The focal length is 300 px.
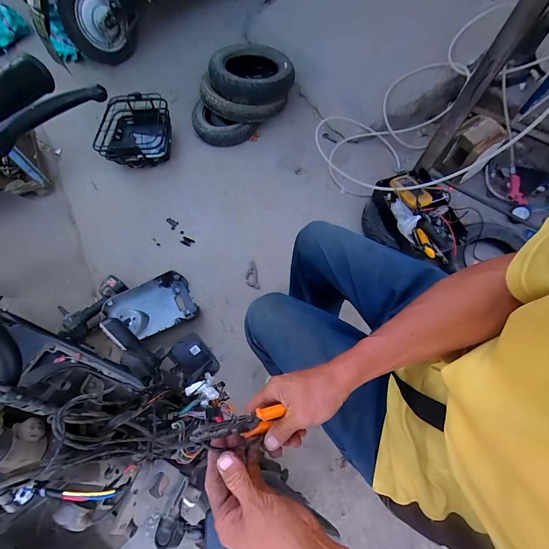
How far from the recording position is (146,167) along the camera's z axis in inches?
50.93

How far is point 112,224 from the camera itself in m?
1.223

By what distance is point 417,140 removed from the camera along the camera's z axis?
1374 mm

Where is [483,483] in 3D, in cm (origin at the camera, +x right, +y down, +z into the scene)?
(18.9, 18.9, 26.7)

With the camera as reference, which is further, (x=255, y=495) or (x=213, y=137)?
(x=213, y=137)

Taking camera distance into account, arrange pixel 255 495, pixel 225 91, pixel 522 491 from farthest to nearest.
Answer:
1. pixel 225 91
2. pixel 255 495
3. pixel 522 491

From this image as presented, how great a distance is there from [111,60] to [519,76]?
1.838m

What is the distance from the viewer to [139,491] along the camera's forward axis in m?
0.438

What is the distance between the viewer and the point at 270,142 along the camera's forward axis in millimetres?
1380

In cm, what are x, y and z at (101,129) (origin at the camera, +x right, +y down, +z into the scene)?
(-69.8, -58.6, 119.8)

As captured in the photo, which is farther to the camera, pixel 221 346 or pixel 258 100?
pixel 258 100

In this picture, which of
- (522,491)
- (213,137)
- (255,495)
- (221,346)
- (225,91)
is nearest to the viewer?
(522,491)

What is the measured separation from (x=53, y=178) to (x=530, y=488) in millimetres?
1627

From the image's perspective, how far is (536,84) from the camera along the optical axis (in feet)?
4.171

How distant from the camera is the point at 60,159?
138.5 cm

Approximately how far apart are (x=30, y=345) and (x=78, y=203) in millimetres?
687

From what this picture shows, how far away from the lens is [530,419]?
8.81 inches

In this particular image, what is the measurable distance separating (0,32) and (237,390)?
2.041 metres

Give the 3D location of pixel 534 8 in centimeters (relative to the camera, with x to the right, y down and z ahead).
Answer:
(64.0, -65.6, 73.0)

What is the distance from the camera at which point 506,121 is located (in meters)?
1.207

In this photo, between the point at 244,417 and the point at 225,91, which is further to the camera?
the point at 225,91

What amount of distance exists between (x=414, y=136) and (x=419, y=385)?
1.301 meters

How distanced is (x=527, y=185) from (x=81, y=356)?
1742 mm
